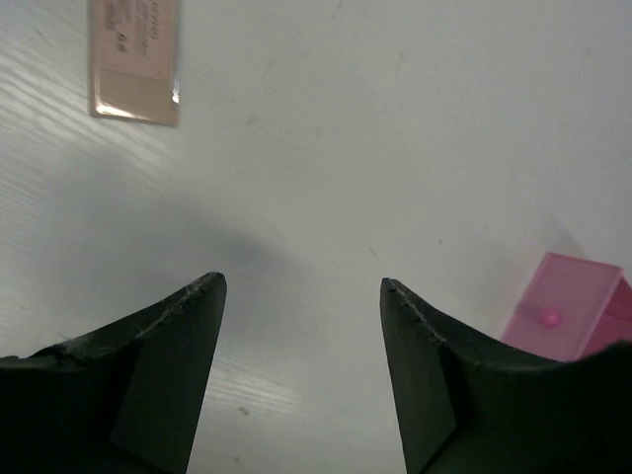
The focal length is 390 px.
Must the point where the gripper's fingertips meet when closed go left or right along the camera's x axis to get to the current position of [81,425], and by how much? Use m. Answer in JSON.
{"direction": "left", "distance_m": 0.032}

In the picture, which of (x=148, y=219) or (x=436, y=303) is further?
(x=436, y=303)

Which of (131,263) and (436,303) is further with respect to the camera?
(436,303)

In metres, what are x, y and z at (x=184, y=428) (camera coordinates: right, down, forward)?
(-0.037, 0.053, 0.109)

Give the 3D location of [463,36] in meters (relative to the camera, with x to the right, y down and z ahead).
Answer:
(0.126, -0.175, 0.329)

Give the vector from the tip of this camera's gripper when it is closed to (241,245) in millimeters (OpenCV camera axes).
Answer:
(-45, -13, 117)

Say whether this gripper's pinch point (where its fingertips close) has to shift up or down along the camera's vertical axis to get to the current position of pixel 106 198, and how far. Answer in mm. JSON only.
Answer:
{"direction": "up", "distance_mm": 41}

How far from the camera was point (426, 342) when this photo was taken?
0.09 meters

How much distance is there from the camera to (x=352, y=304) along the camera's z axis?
0.32 metres

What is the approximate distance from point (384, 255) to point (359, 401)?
134 mm

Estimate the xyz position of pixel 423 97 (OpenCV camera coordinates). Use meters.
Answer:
(0.089, -0.119, 0.320)

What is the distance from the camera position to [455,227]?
1.200 feet

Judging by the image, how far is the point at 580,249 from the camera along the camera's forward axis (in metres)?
0.48

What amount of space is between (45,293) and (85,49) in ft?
0.44

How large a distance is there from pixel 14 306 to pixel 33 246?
35 millimetres

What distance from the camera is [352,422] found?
1.138ft

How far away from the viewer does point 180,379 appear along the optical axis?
0.345 feet

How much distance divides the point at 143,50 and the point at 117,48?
13 millimetres

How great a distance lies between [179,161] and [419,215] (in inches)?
8.06

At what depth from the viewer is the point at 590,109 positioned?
43.9 cm

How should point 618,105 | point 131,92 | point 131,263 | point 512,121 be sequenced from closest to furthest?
1. point 131,92
2. point 131,263
3. point 512,121
4. point 618,105

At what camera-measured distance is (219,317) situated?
146 mm

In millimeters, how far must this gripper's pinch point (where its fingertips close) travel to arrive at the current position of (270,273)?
134

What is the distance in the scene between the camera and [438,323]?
9.6cm

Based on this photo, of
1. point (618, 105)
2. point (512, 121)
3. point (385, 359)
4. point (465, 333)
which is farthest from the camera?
point (618, 105)

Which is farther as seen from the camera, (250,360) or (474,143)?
(474,143)
